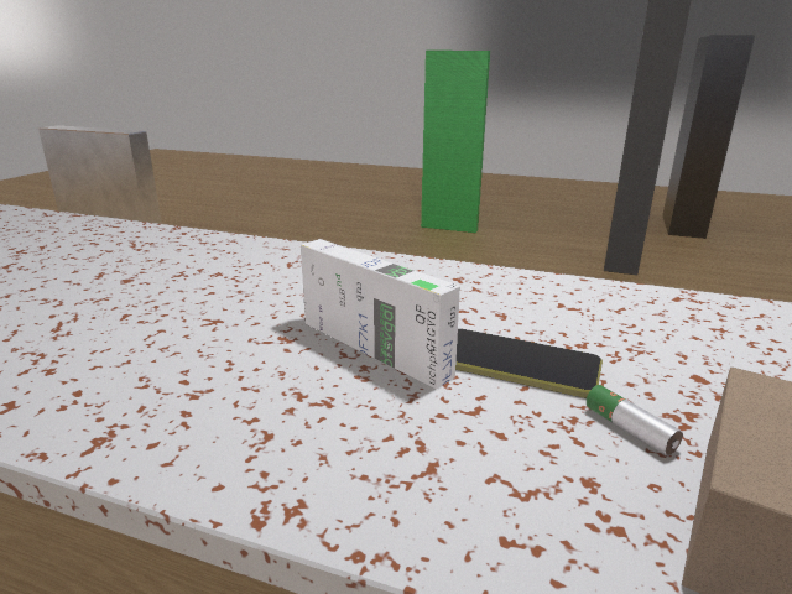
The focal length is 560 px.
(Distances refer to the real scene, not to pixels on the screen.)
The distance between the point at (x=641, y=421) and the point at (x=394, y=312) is 0.21 meters.
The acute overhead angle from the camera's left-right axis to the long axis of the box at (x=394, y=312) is 43°.
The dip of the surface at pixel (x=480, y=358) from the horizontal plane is 0°.
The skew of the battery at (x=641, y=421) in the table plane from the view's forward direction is 32°.
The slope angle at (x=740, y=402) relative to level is 0°.
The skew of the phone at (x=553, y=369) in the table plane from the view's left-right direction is 23°.
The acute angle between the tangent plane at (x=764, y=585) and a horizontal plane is 90°.
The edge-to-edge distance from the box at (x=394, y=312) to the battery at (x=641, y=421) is 0.11 meters.
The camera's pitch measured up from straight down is 66°.
